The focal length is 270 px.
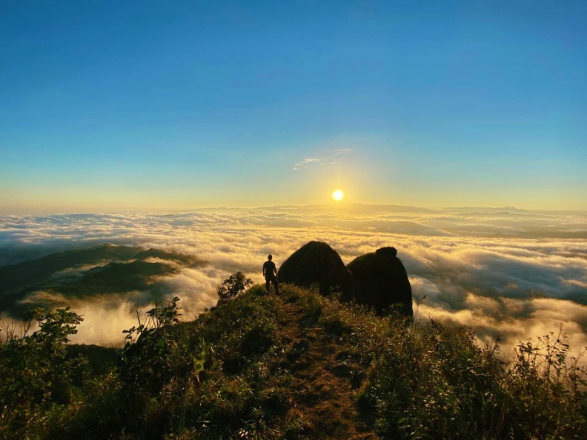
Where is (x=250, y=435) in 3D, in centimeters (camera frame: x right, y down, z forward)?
(-74, 367, 459)

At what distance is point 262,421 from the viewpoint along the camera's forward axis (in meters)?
4.88

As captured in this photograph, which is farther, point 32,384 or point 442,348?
point 442,348

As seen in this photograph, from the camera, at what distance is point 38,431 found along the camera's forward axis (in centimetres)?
437

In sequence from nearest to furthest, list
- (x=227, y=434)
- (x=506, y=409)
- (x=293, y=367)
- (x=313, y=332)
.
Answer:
1. (x=506, y=409)
2. (x=227, y=434)
3. (x=293, y=367)
4. (x=313, y=332)

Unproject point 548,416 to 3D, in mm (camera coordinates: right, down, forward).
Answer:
(3479, 2689, 3682)

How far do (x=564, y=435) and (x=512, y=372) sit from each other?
3.74ft

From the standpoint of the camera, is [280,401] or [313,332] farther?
[313,332]

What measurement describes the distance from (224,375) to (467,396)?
5215 mm

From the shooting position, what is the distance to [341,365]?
24.1 ft

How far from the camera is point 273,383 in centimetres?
631

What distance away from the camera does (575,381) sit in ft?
13.5

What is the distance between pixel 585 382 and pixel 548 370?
0.41 m

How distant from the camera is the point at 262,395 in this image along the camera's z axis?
5652mm

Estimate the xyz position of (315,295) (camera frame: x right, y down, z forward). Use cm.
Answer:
(123, 424, 1519)

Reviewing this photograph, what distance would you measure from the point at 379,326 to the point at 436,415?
5130 millimetres

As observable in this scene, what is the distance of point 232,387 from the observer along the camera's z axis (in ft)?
19.3

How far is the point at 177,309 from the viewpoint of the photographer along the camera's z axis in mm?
6707

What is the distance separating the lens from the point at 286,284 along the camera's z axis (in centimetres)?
2153

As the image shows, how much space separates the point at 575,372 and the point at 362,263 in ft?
98.6

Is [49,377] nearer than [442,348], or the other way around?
[49,377]

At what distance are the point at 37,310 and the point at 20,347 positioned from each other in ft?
2.22

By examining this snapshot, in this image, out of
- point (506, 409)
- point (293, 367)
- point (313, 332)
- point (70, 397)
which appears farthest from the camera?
point (313, 332)
